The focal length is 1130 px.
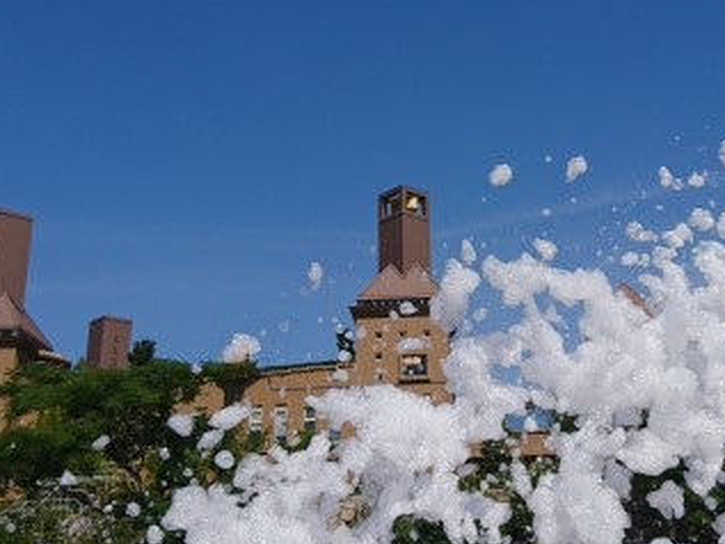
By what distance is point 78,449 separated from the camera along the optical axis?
132 ft

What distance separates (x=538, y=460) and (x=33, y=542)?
100 ft

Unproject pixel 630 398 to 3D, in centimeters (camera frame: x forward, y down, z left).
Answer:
(611, 70, -147)

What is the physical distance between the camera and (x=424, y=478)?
6158 millimetres

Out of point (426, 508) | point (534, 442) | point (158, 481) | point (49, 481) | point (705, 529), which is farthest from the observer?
point (49, 481)

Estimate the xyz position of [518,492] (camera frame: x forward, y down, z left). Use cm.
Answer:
(646, 127, -90)

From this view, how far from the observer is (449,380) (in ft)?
21.2

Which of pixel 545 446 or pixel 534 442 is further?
pixel 534 442

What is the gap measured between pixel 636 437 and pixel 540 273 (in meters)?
1.17

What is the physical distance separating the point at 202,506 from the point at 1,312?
68964mm

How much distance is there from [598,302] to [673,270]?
611mm

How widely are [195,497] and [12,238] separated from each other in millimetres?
72985

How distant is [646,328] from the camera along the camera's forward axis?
627 centimetres

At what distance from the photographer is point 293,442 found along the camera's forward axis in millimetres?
8716

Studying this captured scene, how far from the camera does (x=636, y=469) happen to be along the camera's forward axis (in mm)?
6053

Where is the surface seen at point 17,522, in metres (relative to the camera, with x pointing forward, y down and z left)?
(37.06, 7.87, 10.75)

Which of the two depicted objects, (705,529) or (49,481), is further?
(49,481)

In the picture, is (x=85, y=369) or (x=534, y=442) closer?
(x=534, y=442)

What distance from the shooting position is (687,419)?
6.11 m

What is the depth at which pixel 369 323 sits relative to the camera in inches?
262

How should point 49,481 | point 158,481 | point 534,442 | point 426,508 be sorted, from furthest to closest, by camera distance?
point 49,481
point 158,481
point 534,442
point 426,508

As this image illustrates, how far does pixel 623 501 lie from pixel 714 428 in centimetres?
73

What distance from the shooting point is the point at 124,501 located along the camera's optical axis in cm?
2855
